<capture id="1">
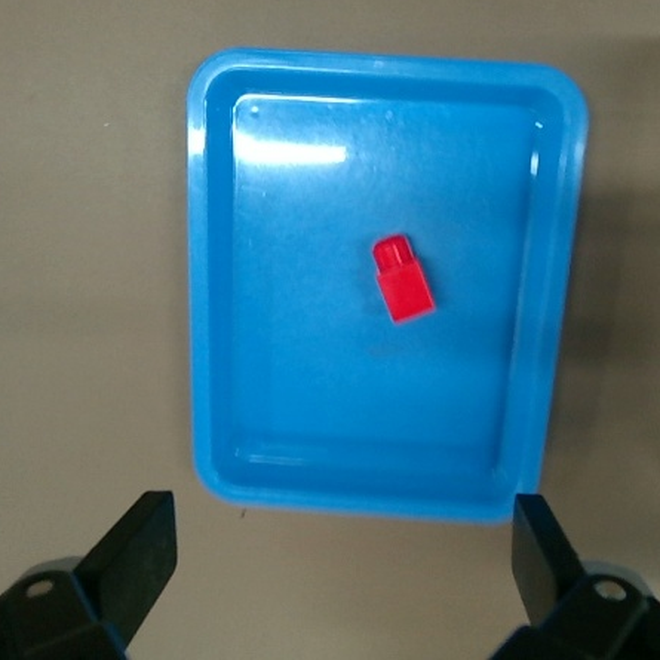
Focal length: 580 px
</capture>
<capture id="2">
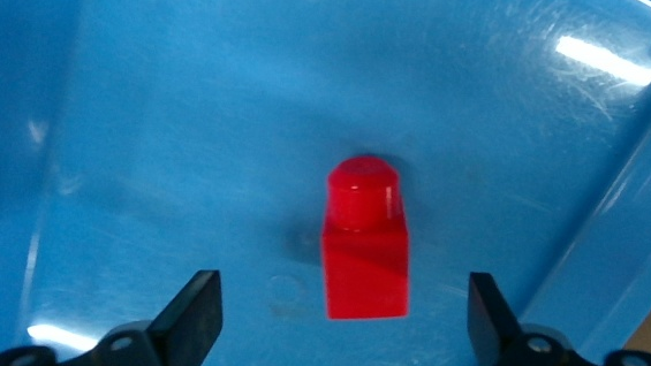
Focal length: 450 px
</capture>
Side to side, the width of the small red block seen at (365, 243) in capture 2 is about 1.2 in.
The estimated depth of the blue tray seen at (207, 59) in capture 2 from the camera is 6.4 in.
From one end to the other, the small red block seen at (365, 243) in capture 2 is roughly 2.3 in.
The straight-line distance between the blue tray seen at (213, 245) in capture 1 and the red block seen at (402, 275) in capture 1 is 5.3 in.
